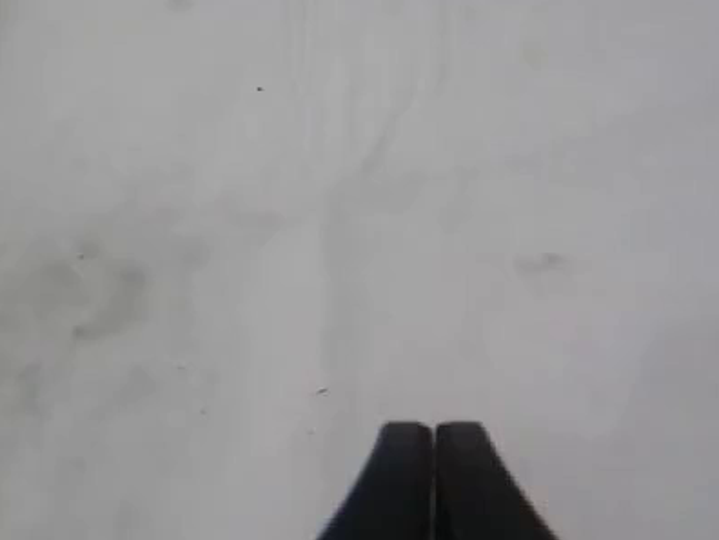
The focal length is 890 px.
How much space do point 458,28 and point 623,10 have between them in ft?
0.178

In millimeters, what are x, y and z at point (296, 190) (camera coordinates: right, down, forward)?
(-19, -25, 276)

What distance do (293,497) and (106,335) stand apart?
86 millimetres

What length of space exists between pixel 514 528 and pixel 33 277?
0.240m

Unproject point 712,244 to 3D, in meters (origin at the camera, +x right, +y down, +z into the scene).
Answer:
(0.086, -0.006, 0.211)

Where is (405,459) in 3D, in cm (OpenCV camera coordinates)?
(0.5, 2.2, 10.4)

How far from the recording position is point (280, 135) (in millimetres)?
293

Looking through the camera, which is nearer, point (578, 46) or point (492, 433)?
point (492, 433)

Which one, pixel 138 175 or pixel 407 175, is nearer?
pixel 407 175

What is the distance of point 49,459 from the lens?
250mm

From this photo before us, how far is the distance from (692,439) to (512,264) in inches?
2.56

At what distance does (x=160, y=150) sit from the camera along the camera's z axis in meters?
0.311

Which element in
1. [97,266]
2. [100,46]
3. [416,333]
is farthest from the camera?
[100,46]

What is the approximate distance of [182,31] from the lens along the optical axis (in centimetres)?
34.8

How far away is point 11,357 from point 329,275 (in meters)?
0.101

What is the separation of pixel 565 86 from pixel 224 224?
11.2 centimetres

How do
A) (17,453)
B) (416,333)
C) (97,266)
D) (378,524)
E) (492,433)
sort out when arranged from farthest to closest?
(97,266), (17,453), (416,333), (492,433), (378,524)

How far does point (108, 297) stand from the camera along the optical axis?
278 mm

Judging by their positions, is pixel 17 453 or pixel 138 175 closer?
pixel 17 453

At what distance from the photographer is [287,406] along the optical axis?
231 mm

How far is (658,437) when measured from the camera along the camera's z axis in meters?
0.190

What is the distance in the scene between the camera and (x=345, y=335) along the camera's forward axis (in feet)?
0.776

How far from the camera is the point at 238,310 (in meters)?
0.256
